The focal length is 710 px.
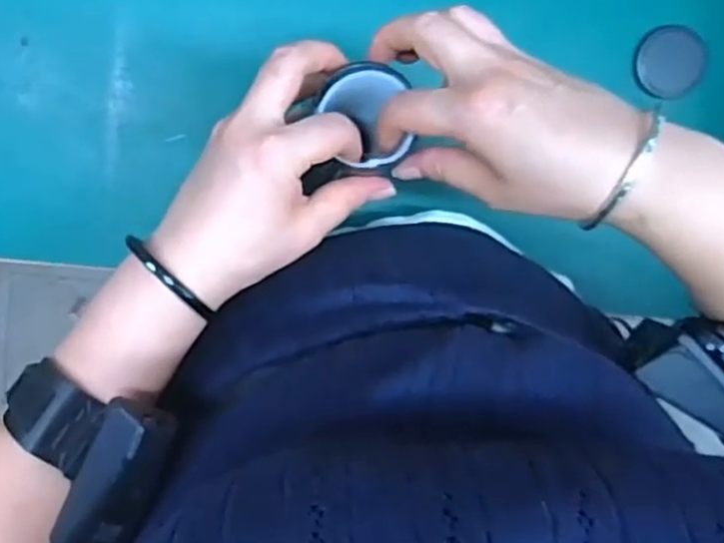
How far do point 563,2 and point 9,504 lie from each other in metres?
0.499

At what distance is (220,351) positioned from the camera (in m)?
0.349

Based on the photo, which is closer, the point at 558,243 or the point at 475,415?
the point at 475,415

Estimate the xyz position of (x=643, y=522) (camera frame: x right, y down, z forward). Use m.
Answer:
(0.069, 0.063, 0.200)

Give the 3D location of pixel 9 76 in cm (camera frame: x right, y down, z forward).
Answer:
(-24.5, -13.6, 45.1)

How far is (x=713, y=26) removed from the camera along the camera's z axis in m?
0.549

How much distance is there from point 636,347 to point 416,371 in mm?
121

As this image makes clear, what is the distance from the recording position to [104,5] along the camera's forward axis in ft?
1.507

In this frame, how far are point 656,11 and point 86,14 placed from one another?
1.354 ft

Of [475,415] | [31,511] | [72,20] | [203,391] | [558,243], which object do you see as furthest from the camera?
[558,243]

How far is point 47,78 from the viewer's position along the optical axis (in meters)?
0.459

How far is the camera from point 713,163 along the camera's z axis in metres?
0.318

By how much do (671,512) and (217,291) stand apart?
8.07 inches

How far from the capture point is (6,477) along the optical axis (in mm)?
303

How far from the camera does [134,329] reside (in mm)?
318

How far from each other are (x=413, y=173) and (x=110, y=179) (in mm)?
237

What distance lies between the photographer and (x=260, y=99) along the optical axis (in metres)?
0.323

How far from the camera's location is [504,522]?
0.193m

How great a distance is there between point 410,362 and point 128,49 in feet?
1.053

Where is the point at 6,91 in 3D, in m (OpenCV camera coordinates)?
(-0.248, -0.125, 0.452)

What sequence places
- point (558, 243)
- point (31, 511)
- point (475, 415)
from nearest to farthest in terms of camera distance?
1. point (475, 415)
2. point (31, 511)
3. point (558, 243)

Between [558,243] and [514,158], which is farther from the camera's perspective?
[558,243]
